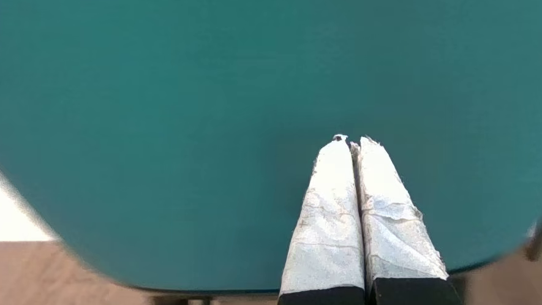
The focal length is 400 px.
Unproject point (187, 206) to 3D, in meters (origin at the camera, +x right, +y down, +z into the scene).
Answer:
(-0.042, 0.027, 0.207)

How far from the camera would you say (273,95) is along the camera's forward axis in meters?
0.155

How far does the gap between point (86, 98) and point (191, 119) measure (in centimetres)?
3.9

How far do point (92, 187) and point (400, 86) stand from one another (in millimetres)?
151

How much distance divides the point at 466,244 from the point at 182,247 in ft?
0.578

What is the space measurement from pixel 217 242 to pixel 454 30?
0.539ft

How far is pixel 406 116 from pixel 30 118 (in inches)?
5.99

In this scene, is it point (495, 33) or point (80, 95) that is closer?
point (495, 33)

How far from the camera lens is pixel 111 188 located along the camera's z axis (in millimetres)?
202

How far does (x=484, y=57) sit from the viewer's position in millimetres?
143

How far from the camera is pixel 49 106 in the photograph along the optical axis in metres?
0.166

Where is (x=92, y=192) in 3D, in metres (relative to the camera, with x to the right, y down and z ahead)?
(-0.086, 0.020, 0.205)

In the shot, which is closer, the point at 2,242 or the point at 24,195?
the point at 24,195

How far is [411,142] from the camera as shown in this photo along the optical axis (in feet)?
0.565

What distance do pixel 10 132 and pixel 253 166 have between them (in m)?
0.102

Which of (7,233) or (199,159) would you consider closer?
(199,159)

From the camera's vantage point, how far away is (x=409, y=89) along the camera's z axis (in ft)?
0.501

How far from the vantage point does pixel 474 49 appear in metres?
0.140

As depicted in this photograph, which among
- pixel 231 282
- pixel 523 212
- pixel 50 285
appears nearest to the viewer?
pixel 523 212

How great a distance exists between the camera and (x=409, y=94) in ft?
0.506

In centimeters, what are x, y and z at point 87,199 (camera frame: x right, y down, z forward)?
(-9.1, 2.4, 20.9)

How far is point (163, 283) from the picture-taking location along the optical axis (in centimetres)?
26.7

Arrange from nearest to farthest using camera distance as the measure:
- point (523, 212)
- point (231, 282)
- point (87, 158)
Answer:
point (87, 158)
point (523, 212)
point (231, 282)
